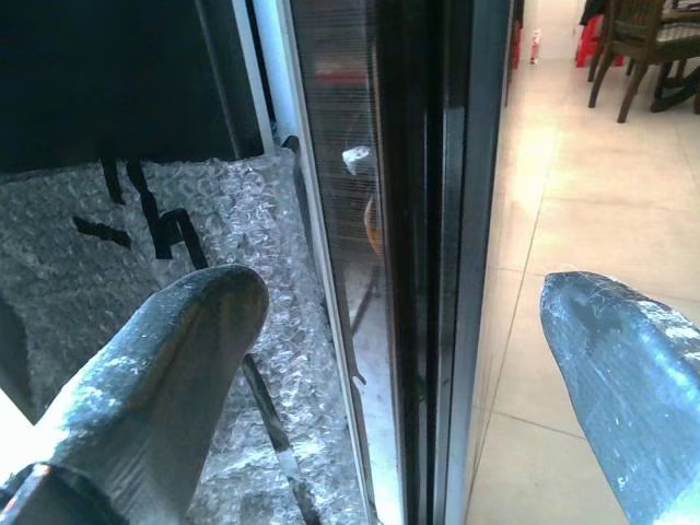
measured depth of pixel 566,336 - 0.090 metres.
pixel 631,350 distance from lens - 0.068 metres.
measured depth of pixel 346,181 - 0.179 metres.
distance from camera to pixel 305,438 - 0.280 metres.
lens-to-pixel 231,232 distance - 0.198 metres.
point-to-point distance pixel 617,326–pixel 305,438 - 0.244 metres.
